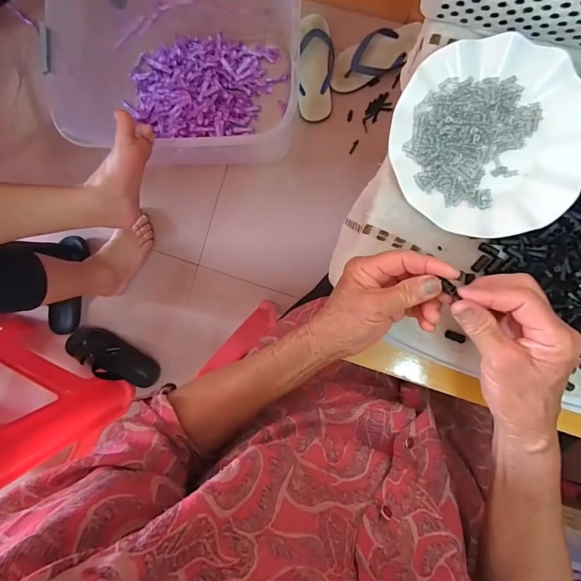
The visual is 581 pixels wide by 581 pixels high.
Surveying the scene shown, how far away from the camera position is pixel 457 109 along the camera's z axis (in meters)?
0.348

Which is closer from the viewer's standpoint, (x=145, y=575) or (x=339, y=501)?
(x=145, y=575)

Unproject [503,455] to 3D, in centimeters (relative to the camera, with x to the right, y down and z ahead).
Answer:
(18.2, 14.0, 31.1)

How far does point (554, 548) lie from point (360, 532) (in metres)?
0.167

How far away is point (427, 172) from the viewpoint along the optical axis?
1.160ft

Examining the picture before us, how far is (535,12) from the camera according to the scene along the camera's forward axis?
309 mm

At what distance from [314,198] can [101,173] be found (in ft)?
1.576

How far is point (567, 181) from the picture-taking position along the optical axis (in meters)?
0.340

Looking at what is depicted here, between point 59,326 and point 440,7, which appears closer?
point 440,7

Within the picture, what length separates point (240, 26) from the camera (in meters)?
0.885

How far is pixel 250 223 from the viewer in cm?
90.4

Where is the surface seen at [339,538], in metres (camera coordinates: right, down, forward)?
(0.037, 0.187, 0.274)

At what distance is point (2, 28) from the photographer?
2.789 ft

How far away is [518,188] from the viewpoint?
0.354 m

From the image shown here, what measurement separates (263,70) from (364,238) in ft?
2.173

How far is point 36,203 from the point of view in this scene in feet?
1.801

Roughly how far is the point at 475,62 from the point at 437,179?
0.376 ft

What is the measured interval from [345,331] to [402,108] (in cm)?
22.3

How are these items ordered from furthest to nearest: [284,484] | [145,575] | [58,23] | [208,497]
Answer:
[58,23] → [284,484] → [208,497] → [145,575]

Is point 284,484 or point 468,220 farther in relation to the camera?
point 468,220

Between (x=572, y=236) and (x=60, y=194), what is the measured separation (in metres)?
0.693

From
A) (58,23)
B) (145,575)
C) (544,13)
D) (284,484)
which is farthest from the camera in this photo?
(58,23)

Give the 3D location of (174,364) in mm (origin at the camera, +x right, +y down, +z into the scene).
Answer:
(-299, 187, 910)
